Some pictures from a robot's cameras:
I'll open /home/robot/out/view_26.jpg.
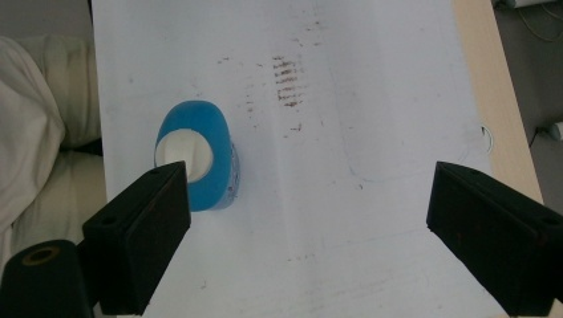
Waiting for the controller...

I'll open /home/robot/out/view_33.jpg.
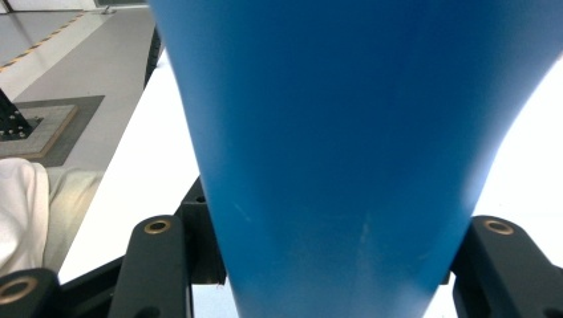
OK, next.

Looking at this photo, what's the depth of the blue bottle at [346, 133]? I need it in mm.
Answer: 42
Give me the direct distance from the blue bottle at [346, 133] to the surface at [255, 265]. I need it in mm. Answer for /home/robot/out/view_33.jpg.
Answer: 39
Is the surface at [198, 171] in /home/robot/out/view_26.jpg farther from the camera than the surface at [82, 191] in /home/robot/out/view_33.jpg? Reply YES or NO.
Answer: NO
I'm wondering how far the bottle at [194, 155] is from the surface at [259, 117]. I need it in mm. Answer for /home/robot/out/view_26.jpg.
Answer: 219
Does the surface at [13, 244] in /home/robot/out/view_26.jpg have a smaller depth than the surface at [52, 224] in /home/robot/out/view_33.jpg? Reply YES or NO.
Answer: NO
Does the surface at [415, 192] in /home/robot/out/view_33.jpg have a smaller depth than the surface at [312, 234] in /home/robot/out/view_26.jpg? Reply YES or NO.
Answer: YES
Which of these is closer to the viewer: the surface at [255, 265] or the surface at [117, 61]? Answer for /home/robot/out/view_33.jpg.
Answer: surface at [255, 265]
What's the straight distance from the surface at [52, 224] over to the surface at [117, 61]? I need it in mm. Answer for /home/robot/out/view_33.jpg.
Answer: 2036
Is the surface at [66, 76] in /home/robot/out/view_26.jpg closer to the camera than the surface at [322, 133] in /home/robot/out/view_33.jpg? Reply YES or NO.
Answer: NO
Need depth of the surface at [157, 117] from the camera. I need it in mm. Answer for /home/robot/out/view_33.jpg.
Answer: 287
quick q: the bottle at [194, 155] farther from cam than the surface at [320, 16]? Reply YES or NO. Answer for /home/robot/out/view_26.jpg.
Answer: NO
